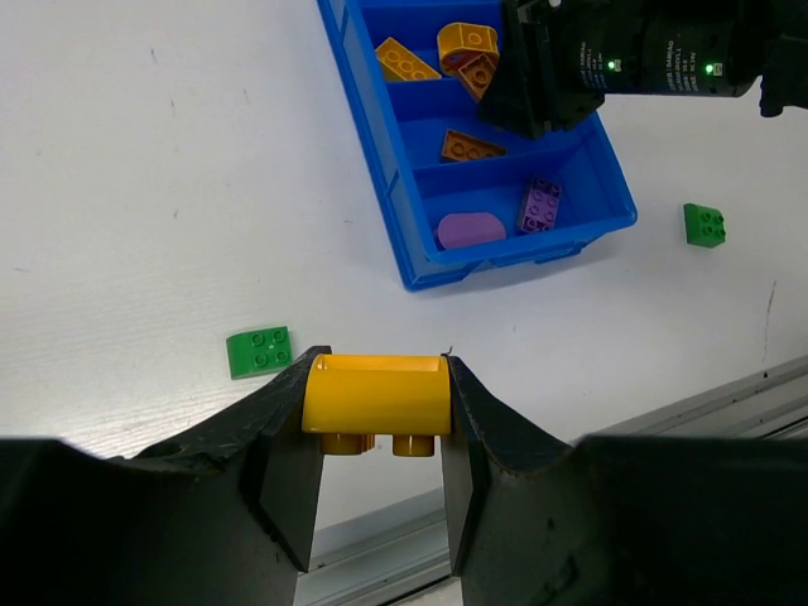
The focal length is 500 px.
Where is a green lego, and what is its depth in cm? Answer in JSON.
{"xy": [256, 352], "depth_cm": 37.5}
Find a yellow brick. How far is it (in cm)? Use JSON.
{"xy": [399, 62], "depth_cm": 47.5}
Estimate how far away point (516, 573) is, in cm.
6.0
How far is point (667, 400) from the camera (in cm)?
47.5
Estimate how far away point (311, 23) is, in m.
0.490
